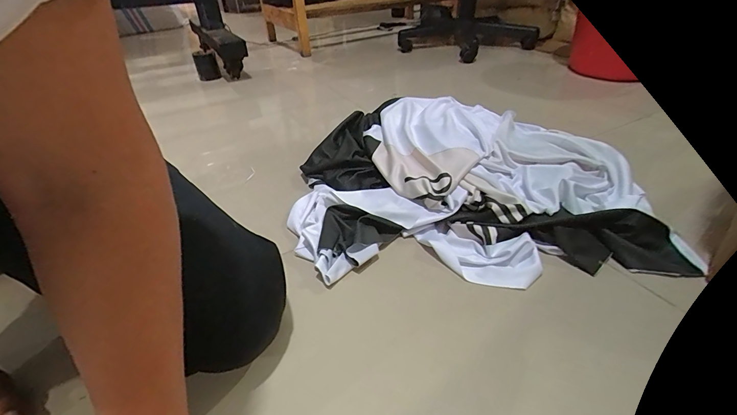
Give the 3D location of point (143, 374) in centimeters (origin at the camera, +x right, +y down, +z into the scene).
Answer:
(-15.2, 11.3, 23.9)

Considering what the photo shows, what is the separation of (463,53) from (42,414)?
1.596 metres

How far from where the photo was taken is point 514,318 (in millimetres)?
439

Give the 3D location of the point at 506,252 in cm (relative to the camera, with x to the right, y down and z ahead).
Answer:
(19.8, 6.4, 50.7)

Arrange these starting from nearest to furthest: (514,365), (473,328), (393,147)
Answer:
(514,365) → (473,328) → (393,147)

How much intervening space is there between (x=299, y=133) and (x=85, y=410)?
123.9 cm

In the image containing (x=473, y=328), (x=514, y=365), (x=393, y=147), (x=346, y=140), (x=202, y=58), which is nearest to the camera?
(x=514, y=365)

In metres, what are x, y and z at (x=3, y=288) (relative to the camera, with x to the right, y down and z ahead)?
(-0.552, 0.123, 0.535)

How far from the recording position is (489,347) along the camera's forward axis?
0.415 meters

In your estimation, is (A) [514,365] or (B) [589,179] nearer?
(A) [514,365]

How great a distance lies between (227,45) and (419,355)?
1.298m

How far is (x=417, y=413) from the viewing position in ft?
1.204

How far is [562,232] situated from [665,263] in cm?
14.0

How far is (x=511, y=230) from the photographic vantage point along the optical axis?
529 mm

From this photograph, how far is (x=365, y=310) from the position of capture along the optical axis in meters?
0.482

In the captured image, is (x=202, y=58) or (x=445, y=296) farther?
(x=202, y=58)

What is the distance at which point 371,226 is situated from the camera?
56.1cm

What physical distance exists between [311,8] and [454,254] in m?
1.724

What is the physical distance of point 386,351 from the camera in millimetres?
432

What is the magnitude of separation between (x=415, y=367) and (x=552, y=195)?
339 millimetres

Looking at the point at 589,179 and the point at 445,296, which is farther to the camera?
the point at 589,179

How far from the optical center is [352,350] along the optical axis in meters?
0.434

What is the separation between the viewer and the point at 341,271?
50.7 centimetres
